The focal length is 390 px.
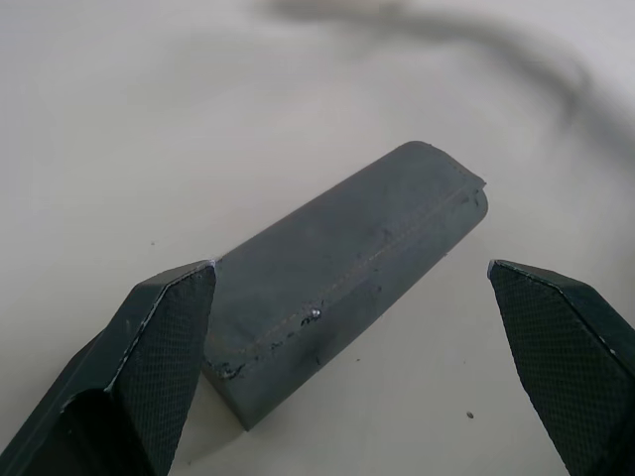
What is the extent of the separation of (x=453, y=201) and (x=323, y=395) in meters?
0.092

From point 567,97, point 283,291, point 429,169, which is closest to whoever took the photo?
point 283,291

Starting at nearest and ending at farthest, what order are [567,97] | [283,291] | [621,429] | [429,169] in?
[621,429] < [283,291] < [429,169] < [567,97]

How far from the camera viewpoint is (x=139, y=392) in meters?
0.060

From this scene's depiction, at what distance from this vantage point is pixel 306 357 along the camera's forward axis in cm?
12.5

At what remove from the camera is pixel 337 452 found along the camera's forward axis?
0.127 m

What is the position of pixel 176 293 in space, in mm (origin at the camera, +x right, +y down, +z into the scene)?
(-27, 11, 76)

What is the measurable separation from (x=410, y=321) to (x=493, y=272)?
6.8 cm

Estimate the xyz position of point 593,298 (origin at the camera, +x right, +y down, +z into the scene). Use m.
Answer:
(0.050, 0.011, 0.069)

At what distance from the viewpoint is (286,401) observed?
13.8 centimetres

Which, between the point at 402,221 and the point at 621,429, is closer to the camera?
the point at 621,429

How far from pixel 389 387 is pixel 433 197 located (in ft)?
0.252

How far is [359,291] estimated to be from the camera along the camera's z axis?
0.134m

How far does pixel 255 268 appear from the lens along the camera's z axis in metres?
0.135

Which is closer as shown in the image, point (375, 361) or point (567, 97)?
point (375, 361)

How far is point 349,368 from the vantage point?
0.479 ft

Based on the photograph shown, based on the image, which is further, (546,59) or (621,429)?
(546,59)

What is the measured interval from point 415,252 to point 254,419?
0.082 meters

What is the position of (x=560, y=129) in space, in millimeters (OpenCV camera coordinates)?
(156, -70, 247)

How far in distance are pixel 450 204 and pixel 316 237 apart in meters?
0.059

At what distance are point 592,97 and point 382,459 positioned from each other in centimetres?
28.2

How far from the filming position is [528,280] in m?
0.081

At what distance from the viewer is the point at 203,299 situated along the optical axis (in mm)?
96
